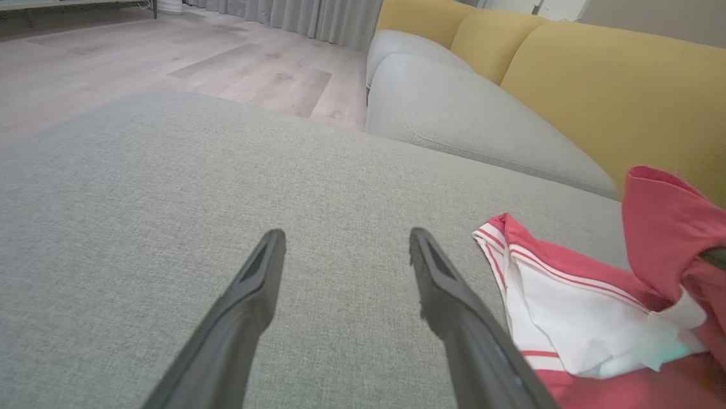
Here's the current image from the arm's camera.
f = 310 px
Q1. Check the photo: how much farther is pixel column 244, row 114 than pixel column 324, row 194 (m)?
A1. 0.125 meters

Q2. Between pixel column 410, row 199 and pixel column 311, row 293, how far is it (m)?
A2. 0.159 meters

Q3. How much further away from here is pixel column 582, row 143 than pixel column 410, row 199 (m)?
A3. 0.626 meters

